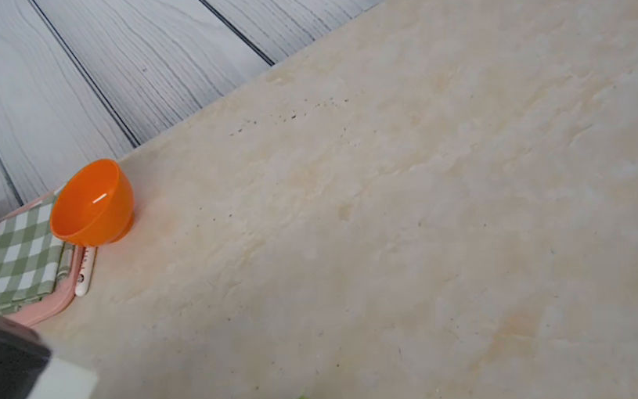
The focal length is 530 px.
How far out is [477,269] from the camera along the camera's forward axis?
41.5cm

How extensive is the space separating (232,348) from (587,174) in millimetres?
336

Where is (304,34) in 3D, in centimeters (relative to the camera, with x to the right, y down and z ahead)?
(-1.8, -18.5, 68.9)

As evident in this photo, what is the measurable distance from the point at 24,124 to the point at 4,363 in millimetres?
656

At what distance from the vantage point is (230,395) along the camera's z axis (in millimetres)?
456

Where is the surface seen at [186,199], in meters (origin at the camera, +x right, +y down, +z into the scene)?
(-0.155, 0.005, 0.629)

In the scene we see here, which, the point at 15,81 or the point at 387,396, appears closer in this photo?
the point at 387,396

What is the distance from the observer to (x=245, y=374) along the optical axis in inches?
18.19

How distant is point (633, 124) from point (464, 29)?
205mm

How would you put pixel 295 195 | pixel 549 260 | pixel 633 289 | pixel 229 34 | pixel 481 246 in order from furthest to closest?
pixel 229 34 > pixel 295 195 > pixel 481 246 > pixel 549 260 > pixel 633 289

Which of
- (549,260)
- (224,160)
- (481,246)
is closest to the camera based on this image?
(549,260)

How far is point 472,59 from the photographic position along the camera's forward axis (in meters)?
0.538

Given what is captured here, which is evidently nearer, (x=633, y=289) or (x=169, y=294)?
(x=633, y=289)

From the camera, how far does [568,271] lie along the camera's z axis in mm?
381

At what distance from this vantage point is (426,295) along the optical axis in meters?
0.423

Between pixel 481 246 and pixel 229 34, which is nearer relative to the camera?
pixel 481 246

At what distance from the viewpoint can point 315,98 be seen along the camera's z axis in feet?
2.019

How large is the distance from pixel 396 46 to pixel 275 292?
0.943 ft

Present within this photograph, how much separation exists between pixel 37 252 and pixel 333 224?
16.26 inches

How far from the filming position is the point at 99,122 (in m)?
0.749

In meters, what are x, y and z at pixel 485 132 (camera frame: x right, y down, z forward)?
(0.151, -0.053, 0.484)

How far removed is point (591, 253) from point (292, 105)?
1.198 feet

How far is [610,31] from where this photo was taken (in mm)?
482
